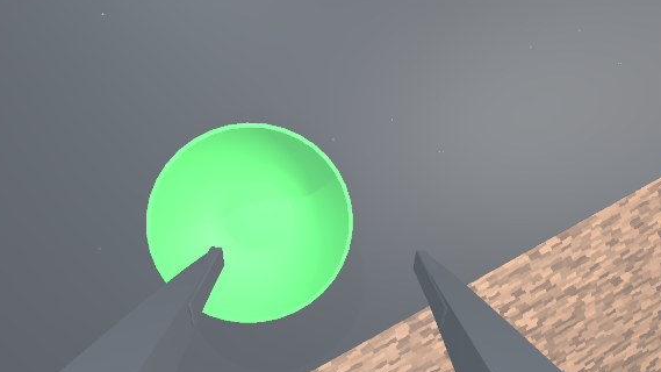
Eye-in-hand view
Report the depth value at the bowl at (x=253, y=217). I need it in cm. Digits only. -> 26.5
Quick one: point (x=15, y=174) or point (x=611, y=166), which is farther out from the camera? -> point (x=611, y=166)
Need to know the nearer one: point (x=480, y=115) or point (x=191, y=11). -> point (x=191, y=11)
Compare point (x=281, y=366) with point (x=577, y=308): which one is closer to the camera? -> point (x=281, y=366)
For this image, determine the depth of point (x=388, y=277). I need it in cm. Digits only. -> 29.4
